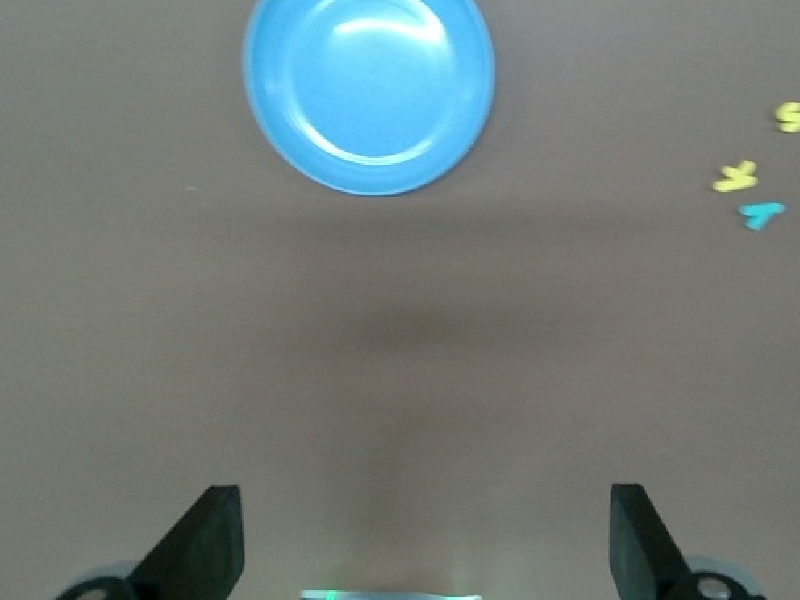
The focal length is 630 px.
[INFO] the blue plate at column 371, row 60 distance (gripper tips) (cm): 42.4
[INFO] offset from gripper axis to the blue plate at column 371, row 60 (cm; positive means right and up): (-7.0, 19.7)
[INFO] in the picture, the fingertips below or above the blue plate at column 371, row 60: below
